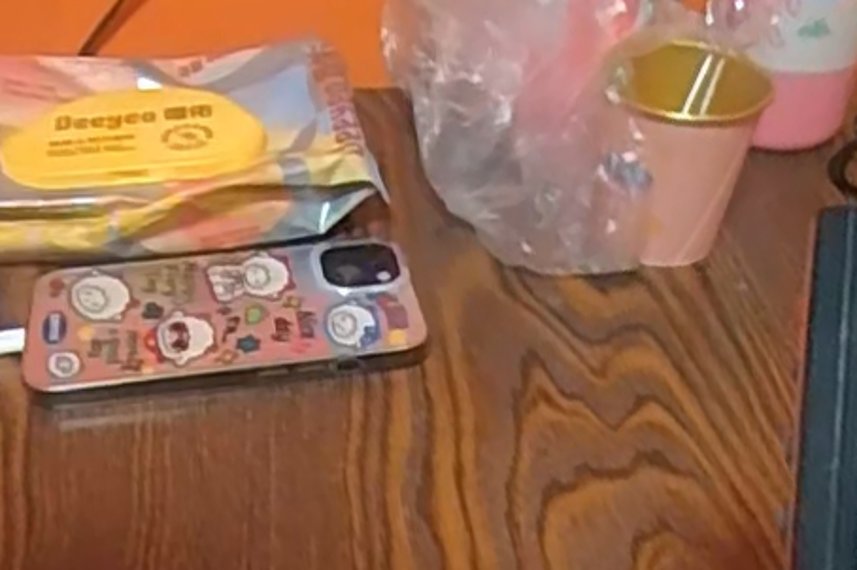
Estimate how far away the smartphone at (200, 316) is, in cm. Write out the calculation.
Opposite edges: (25, 337), (415, 290)
True size parallel to the image plane ≈ 15.4 cm
Apparent size = √((415 − 25)² + (337 − 290)²) = 393 px
Focal length ≈ 1090 px
Distance = focal length × true size / apparent size = 1090 × 15.4 / 393 = 42.7 cm
